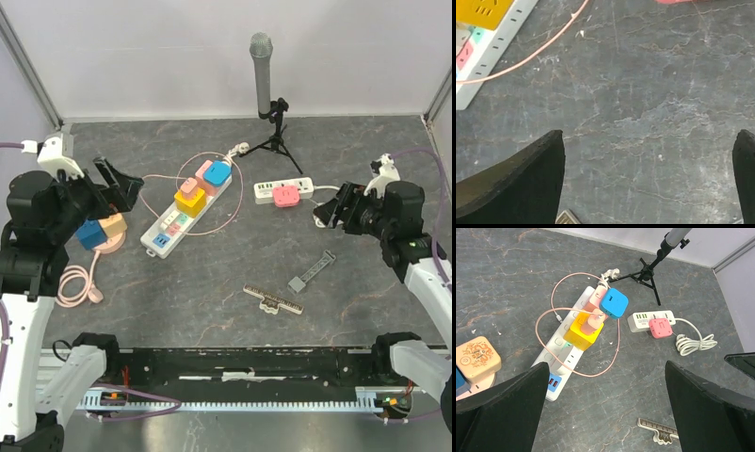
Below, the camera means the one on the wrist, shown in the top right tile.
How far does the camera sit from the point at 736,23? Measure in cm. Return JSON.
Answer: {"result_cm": 29.0}
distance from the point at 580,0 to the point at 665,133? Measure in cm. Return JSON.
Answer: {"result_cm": 17.6}
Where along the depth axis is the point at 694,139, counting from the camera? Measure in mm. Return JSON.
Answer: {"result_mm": 307}
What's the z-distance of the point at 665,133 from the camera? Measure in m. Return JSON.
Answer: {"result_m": 0.325}
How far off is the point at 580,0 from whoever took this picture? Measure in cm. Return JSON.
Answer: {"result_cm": 40.2}
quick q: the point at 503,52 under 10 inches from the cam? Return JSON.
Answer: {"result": false}
